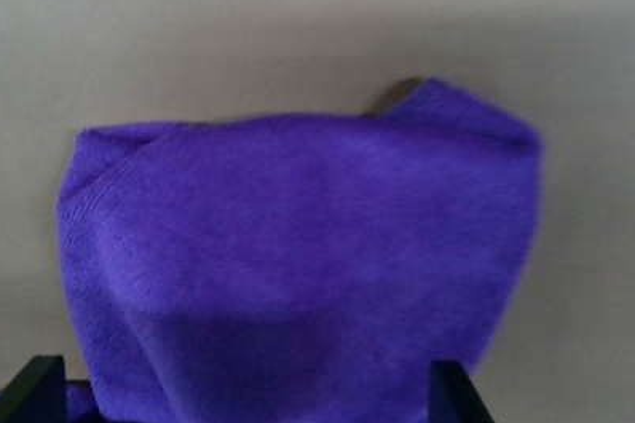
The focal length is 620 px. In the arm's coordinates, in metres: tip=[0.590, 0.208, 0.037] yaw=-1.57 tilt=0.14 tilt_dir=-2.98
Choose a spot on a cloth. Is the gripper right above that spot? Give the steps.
Cloth: at (270, 272)
Where the gripper would land: (254, 357)
Offset right in the image ≈ 0.004 m
Offset up in the image ≈ 0.022 m
Image right, in the arm's axes = (cos(yaw), sin(yaw)) = (cos(-1.57), sin(-1.57)) = (0.001, -1.000)
Image up, in the arm's axes = (-sin(yaw), cos(yaw)) = (1.000, 0.001)
Move = offset right · image right + offset up · image up = 0.004 · (0.001, -1.000) + 0.022 · (1.000, 0.001) = (0.022, -0.004) m
Goal = tip + move = (0.590, 0.208) + (0.022, -0.004) = (0.612, 0.204) m
Length of the move = √(0.022² + (-0.004)²) = 0.022 m
Lined up (within 0.02 m)? 0.022 ≥ 0.02, so no
